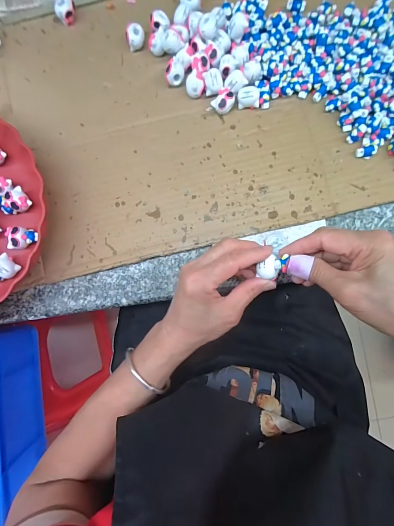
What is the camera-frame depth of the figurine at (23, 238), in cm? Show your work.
Edges: (4, 234), (38, 234)
Real span across the line of sight ≈ 4.0 cm
Span in pixels = 38 − 4 = 34 px
Focal length ≈ 270 px
Distance from the camera = focal length × real span / span in pixels = 270 × 4.0 / 34 = 31.8 cm
